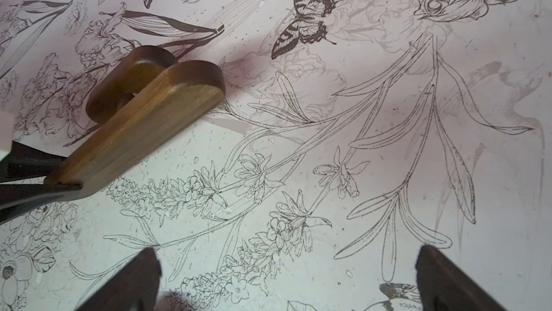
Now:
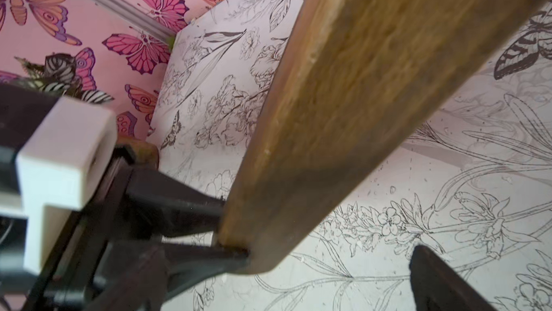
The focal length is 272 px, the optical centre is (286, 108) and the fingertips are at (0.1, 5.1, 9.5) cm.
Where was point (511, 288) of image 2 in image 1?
[265, 223]
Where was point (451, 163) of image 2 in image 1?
[238, 132]
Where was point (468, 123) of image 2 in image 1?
[251, 97]
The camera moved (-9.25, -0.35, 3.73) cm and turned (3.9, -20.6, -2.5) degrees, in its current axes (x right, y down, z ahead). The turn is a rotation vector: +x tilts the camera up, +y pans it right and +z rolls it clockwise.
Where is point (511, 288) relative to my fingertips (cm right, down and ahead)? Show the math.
Match in image 1: (265, 223)
Lens distortion: small
With the camera's turn undone = (265, 223) rotated by (-3.9, 20.6, 2.5) degrees = (360, 251)
Shift in x = 360 - 511 = -151 px
Pixels from centre = 360 - 286 = 74 px
Depth = (focal length * move right - pixels from centre * move ahead) / shift = (272 * (-9.25) - 74 * 3.73) / (-151) = (-2516 - 276.02) / (-151) = -2792.02 / (-151) = 18.5 cm
Right of the camera ~ 15.3 cm
Down from the camera ~ 11.4 cm
From the fingertips = (right, down, depth) - fingertips = (15.3, 11.4, 18.5) - (0.1, 5.1, 9.5) = (15.2, 6.3, 9.0) cm
Is that point where the fingertips would close? no
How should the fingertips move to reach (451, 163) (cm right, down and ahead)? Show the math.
Match in image 1: (238, 132)
Lens distortion: small
With the camera's turn undone = (238, 132) rotated by (-3.9, 20.6, 2.5) degrees = (335, 151)
Shift in x = 335 - 451 = -116 px
Pixels from centre = 335 - 286 = 49 px
Depth = (focal length * move right - pixels from centre * move ahead) / shift = (272 * (-9.25) - 49 * 3.73) / (-116) = (-2516 - 182.77) / (-116) = -2698.77 / (-116) = 23.3 cm
Right of the camera ~ 14.2 cm
Down from the camera ~ 4.4 cm
From the fingertips = (right, down, depth) - fingertips = (14.2, 4.4, 23.3) - (0.1, 5.1, 9.5) = (14.1, -0.7, 13.8) cm
Is that point where the fingertips would close? no
